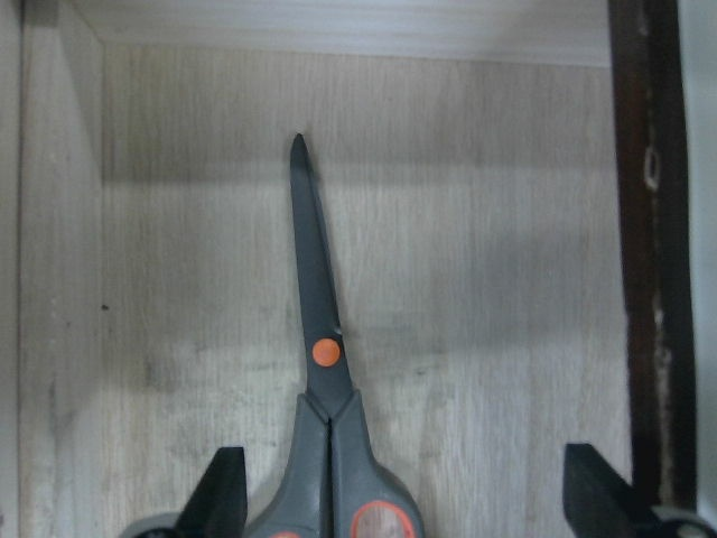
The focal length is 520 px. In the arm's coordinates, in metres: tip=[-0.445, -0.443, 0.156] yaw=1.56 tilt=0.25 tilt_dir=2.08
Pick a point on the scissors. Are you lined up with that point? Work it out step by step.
Scissors: at (334, 481)
Going straight down, the gripper lands at: (373, 425)
Offset right in the image ≈ -0.016 m
Offset up in the image ≈ -0.017 m
Image right, in the arm's axes = (cos(yaw), sin(yaw)) = (cos(1.56), sin(1.56)) = (0.011, 1.000)
Image up, in the arm's axes = (-sin(yaw), cos(yaw)) = (-1.000, 0.011)
Move = offset right · image right + offset up · image up = -0.016 · (0.011, 1.000) + (-0.017) · (-1.000, 0.011) = (0.017, -0.016) m
New position = tip + move = (-0.445, -0.443) + (0.017, -0.016) = (-0.428, -0.459) m
Length of the move = √(0.017² + (-0.016)²) = 0.023 m
Lined up (within 0.02 m)? 0.023 ≥ 0.02, so no
